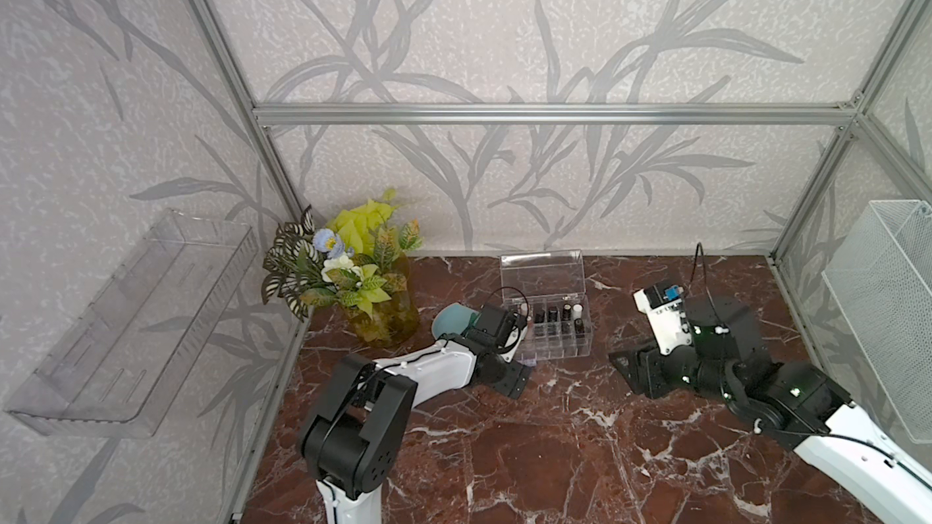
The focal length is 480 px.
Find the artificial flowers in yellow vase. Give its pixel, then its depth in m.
(356, 262), 0.898 m
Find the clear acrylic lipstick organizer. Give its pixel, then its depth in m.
(554, 280), 1.183 m
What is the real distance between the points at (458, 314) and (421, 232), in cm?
26.2
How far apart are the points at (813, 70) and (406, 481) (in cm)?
108.1
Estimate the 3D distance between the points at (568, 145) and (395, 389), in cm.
71.7
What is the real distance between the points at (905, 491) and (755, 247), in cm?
93.4
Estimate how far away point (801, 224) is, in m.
1.166
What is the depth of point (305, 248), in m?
0.907
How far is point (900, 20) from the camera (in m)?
0.836
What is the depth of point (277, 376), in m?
1.069
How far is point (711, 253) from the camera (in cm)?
125.8
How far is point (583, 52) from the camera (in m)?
0.896
